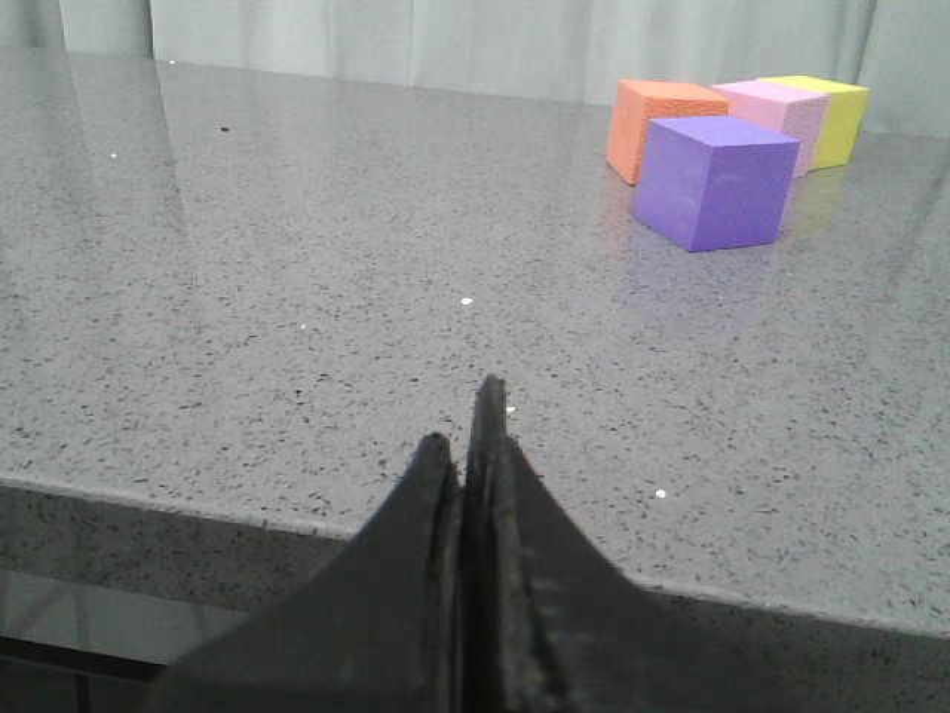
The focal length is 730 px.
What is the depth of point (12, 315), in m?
0.296
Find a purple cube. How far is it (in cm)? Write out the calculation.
Position in the image: (717, 171)
Edges: (641, 171), (786, 197)
Span in the image = √((786 − 641)² + (197 − 171)²) = 147 px
Real span ≈ 8.1 cm
Depth = focal length × real span / span in the image = 730 × 8.1 / 147 = 40.2 cm
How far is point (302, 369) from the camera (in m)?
0.274
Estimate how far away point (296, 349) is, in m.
0.287
